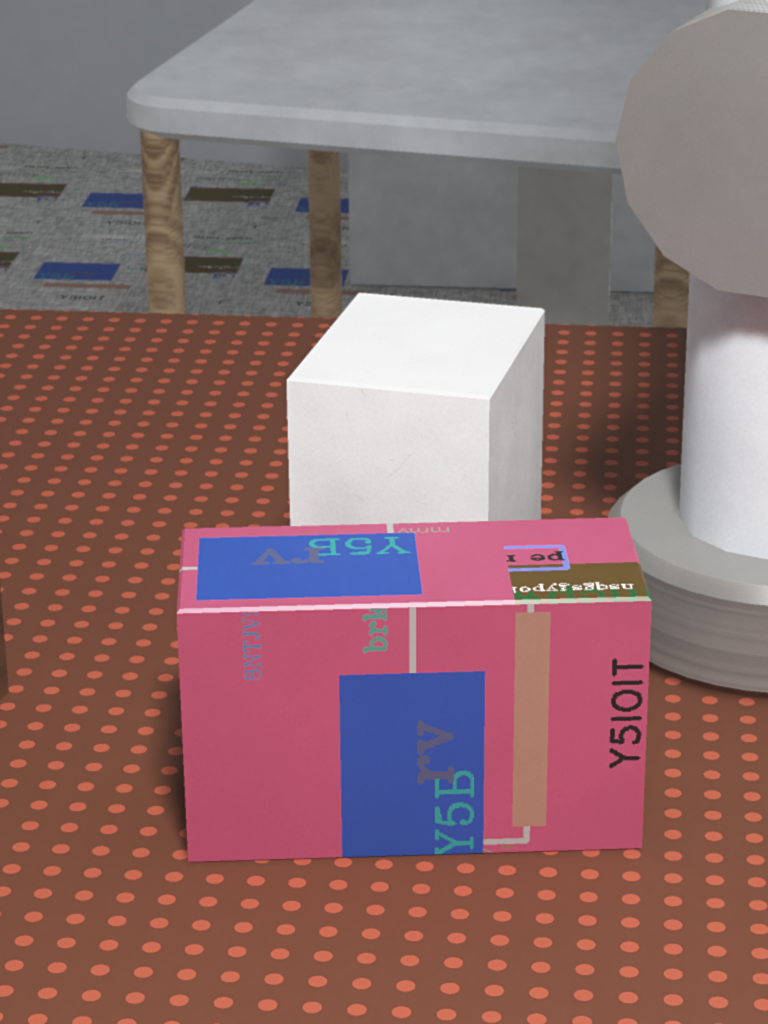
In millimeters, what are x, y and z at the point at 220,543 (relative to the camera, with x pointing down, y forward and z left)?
(8, 652, 41)

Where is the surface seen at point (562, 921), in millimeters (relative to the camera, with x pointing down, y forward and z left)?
(99, 624, -43)

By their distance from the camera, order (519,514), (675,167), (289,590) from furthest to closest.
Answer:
(519,514) > (675,167) > (289,590)

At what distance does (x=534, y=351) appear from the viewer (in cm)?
73.9

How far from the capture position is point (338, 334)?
729 mm

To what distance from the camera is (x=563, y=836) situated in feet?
2.131

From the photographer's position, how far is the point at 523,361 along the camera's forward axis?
725mm

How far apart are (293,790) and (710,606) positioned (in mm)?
142

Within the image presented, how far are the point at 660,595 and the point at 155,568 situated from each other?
169mm

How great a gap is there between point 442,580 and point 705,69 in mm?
151

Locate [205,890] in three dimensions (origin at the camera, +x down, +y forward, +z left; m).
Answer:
(0.094, 0.637, 0.044)

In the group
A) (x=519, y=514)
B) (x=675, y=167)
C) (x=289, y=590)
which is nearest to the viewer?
(x=289, y=590)

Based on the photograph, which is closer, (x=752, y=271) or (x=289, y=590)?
(x=289, y=590)

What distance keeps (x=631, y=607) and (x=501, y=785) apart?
0.058 metres

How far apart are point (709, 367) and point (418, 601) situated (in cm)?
13.9

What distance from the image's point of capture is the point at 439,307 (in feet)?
2.455

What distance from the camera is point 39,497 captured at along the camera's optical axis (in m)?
0.853

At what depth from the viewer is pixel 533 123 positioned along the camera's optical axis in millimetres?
1770

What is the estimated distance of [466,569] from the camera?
637 millimetres

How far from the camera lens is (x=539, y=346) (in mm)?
745

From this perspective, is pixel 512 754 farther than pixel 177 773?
No

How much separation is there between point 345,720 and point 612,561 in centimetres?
7.7

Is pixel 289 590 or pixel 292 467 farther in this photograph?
pixel 292 467
